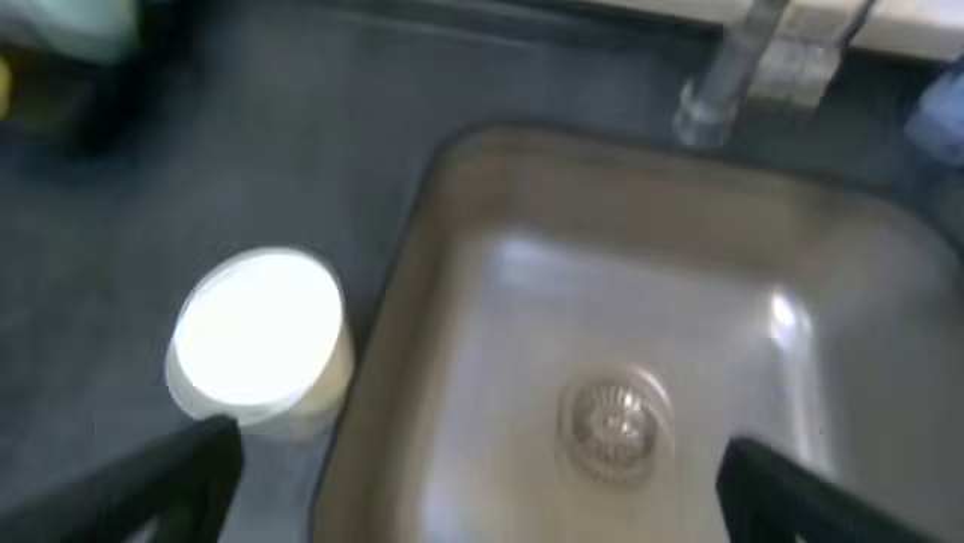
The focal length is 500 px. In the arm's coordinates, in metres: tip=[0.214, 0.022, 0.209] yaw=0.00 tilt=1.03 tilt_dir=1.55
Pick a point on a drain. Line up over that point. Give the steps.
Drain: at (607, 417)
Spot straight below the gripper: (465, 527)
Offset right in the picture ≈ 0.140 m
Offset up in the picture ≈ 0.115 m
Picture right, in the arm's axes = (cos(yaw), sin(yaw)) = (cos(0.00), sin(0.00)) = (1.000, 0.000)
Picture up, in the arm's axes = (-sin(yaw), cos(yaw)) = (0.000, 1.000)
Move = offset right * picture right + offset up * picture up = 0.140 * (1.000, 0.000) + 0.115 * (0.000, 1.000) = (0.140, 0.115) m
New position = tip + move = (0.214, 0.022) + (0.140, 0.115) = (0.354, 0.137) m
Distance to move = sqrt(0.140^2 + 0.115^2) = 0.181 m
Lined up before the move (within 0.02 m)? 0.181 >= 0.02, so no
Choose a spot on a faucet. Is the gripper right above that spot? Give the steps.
Faucet: at (771, 65)
Spot straight below the gripper: (465, 527)
Offset right in the picture ≈ 0.221 m
Offset up in the picture ≈ 0.317 m
Picture right, in the arm's axes = (cos(yaw), sin(yaw)) = (cos(0.00), sin(0.00)) = (1.000, 0.000)
Picture up, in the arm's axes = (-sin(yaw), cos(yaw)) = (0.000, 1.000)
Move = offset right * picture right + offset up * picture up = 0.221 * (1.000, 0.000) + 0.317 * (0.000, 1.000) = (0.221, 0.317) m
New position = tip + move = (0.214, 0.022) + (0.221, 0.317) = (0.435, 0.339) m
Distance to move = sqrt(0.221^2 + 0.317^2) = 0.386 m
Lined up (within 0.02 m)? 0.386 >= 0.02, so no
